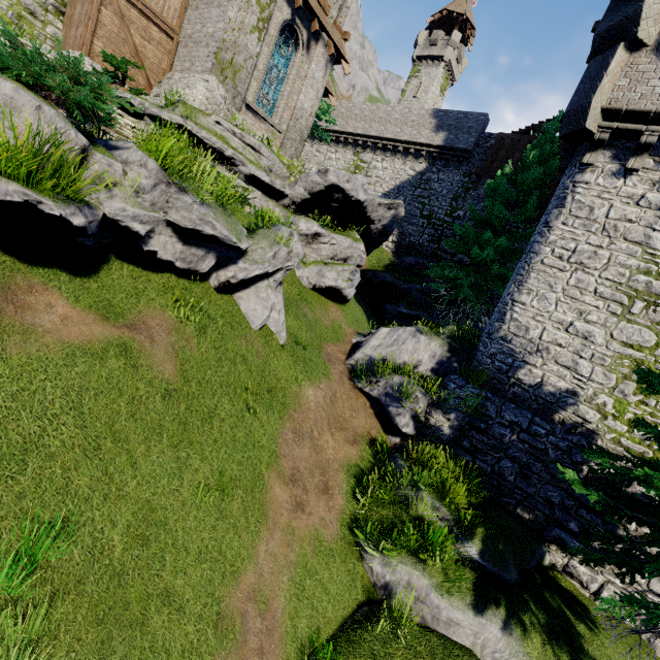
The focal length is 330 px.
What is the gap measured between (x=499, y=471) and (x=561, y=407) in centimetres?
247

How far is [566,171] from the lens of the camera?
32.3 feet

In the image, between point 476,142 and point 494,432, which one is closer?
point 494,432

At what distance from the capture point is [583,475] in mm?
8445

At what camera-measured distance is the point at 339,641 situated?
5.73 meters

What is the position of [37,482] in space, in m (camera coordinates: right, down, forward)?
(-3.60, 1.87, 4.06)

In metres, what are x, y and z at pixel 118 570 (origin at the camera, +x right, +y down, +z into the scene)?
(-2.75, 3.12, 4.28)

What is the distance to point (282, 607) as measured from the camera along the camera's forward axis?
18.4 feet

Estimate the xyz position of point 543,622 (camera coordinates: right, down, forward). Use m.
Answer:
(4.38, 5.98, 6.75)

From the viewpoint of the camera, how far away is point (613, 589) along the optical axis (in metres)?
7.81

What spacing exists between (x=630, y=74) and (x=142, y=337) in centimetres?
1319

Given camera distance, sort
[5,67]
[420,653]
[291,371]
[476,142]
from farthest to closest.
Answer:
[476,142] → [291,371] → [420,653] → [5,67]

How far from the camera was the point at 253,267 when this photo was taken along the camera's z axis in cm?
815

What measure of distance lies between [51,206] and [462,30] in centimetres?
6958

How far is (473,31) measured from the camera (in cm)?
4859

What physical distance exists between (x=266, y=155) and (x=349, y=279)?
640 centimetres

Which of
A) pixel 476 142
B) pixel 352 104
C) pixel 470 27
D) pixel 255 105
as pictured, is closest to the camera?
pixel 255 105

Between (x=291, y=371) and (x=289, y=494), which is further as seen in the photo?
(x=291, y=371)

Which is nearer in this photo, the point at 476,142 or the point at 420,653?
the point at 420,653

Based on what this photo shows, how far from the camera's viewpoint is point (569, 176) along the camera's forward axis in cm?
950

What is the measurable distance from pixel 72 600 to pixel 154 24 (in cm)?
1880

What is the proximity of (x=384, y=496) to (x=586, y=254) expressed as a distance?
848 centimetres

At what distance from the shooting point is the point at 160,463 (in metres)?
5.31
